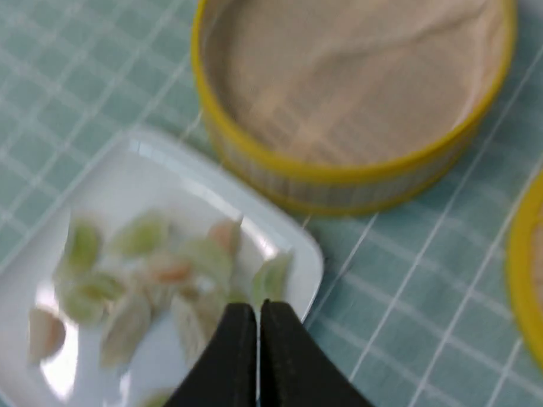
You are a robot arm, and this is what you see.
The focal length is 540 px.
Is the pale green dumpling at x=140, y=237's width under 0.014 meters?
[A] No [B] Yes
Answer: [A] No
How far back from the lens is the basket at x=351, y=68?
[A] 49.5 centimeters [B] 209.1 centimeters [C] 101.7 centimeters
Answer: [A] 49.5 centimeters
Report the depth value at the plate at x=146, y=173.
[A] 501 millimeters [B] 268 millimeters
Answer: [A] 501 millimeters
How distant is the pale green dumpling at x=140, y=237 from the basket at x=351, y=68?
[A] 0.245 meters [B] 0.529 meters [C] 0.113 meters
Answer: [A] 0.245 meters
